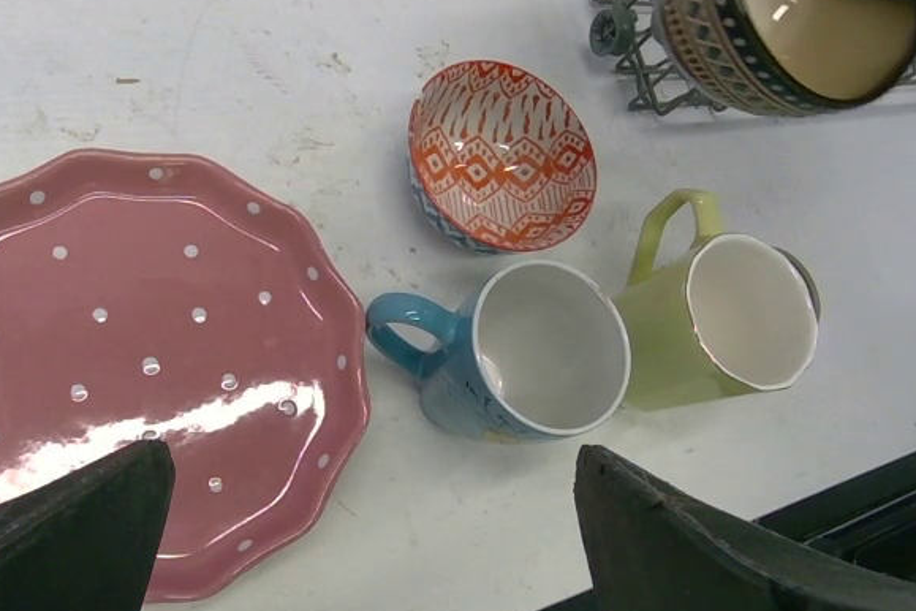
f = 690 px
Were this image turned on its side clockwise, would the pale-yellow mug at [717, 312] be shown below or above the light-blue mug at [522, 372]?
(1) below
(2) above
Answer: (1) below
To fix the centring error on the pink white-dotted scalloped plate at [121, 306], should the camera be rotated right or left?
(1) right
(2) left
Answer: (2) left
If crop_x is updated from the light-blue mug at [522, 372]'s center x to the pale-yellow mug at [717, 312]'s center x, does the crop move toward the left or right?
(1) right
(2) left
Answer: (1) right
Suppose a robot must pull the pink white-dotted scalloped plate at [121, 306], not push it, so it ends up further off-centre in the image. Which side of the pink white-dotted scalloped plate at [121, 306] should the gripper hold, left or right?
(1) left
(2) right
Answer: (1) left
